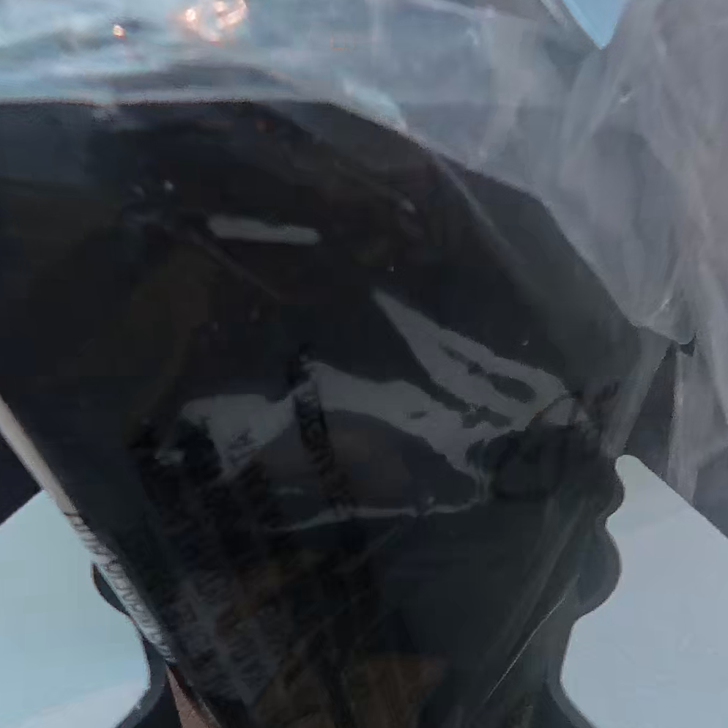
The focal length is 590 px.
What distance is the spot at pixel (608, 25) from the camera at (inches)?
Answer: 3.3 inches
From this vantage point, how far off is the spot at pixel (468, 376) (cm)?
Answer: 8.4 centimeters
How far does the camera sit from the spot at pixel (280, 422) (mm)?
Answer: 70 millimeters
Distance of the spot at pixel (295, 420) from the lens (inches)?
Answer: 2.8 inches
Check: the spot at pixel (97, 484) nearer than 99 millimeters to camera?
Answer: yes
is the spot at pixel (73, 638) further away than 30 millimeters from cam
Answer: yes
